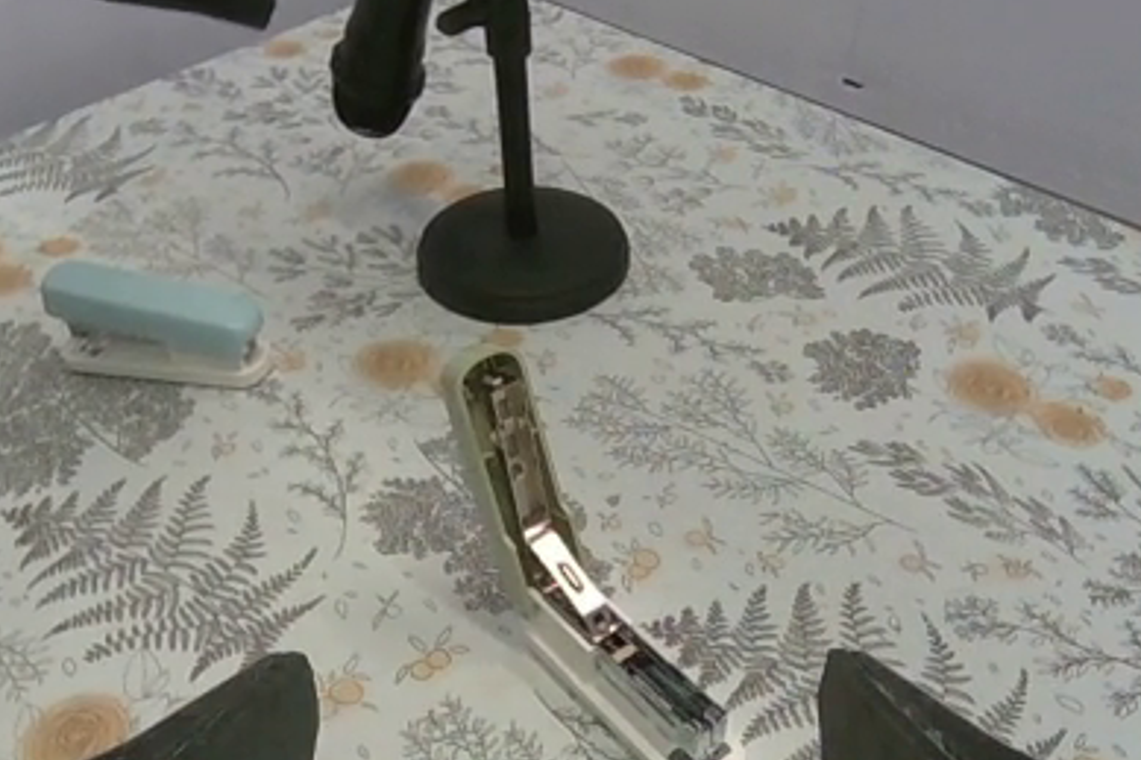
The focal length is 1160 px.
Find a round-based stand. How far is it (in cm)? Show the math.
Location: (500, 280)
Endpoints: (421, 263), (629, 251)
Apparent span = √((629 − 421)² + (263 − 251)²) = 208 px
Real span ≈ 11.0 cm
Depth = focal length × real span / apparent span = 1160 × 11.0 / 208 = 61.3 cm
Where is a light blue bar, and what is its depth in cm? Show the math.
Location: (212, 324)
Endpoints: (41, 286), (256, 333)
Apparent span = √((256 − 41)² + (333 − 286)²) = 220 px
Real span ≈ 10.2 cm
Depth = focal length × real span / apparent span = 1160 × 10.2 / 220 = 53.8 cm
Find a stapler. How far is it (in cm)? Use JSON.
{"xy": [585, 641], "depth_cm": 41.5}
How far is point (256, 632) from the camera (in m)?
0.452
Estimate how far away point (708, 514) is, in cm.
49.2
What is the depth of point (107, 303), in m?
0.532
